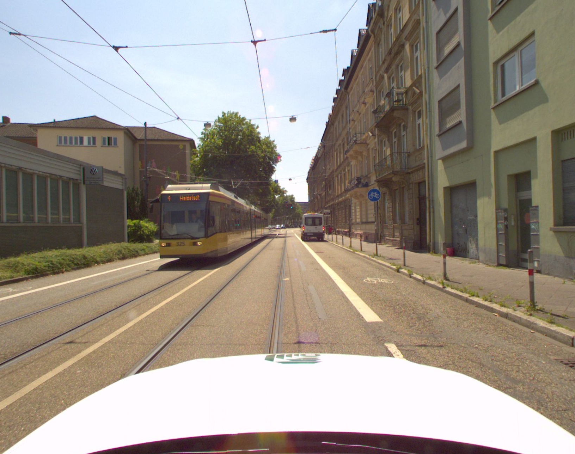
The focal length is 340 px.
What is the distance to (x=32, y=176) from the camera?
18.4m

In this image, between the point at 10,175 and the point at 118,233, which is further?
the point at 118,233

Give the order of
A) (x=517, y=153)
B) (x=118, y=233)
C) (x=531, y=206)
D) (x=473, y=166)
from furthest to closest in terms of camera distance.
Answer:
(x=118, y=233) → (x=473, y=166) → (x=517, y=153) → (x=531, y=206)

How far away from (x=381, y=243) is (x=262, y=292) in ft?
54.5

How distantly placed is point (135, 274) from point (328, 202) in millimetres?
43458

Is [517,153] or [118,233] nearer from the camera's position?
[517,153]

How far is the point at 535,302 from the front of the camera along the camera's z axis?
236 inches

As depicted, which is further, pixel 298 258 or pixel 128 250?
pixel 128 250

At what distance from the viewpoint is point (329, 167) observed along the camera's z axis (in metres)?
47.4

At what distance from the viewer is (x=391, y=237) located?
2123cm

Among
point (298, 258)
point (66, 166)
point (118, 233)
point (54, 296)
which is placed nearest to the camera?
point (54, 296)

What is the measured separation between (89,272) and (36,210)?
9462 mm

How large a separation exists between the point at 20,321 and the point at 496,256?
39.6 ft

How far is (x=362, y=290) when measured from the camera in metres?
7.91

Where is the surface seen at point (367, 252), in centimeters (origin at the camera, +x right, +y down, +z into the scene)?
(397, 128, 1697)

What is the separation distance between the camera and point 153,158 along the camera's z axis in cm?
4874

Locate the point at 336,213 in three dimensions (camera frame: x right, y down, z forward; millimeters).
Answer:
(6415, -1706, 44276)

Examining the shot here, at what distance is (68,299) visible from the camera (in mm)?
7556

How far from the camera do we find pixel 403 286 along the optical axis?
855 centimetres

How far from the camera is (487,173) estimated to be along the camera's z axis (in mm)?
10936

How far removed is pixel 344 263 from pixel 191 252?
5987 mm

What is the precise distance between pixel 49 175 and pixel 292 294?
18.8 m

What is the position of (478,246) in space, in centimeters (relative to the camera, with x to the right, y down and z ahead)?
(651, 65, 1160)
